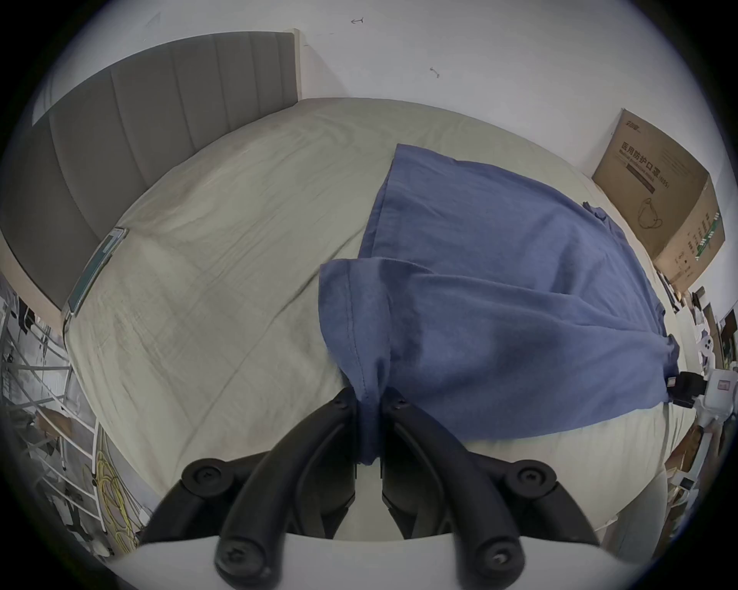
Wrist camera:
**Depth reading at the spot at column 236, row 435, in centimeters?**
9.3 cm.

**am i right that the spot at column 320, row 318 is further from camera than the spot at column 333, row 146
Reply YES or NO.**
NO.

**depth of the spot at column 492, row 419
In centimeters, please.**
Its depth is about 11.1 cm.

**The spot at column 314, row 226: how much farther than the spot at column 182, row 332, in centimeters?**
By about 6.5 cm.

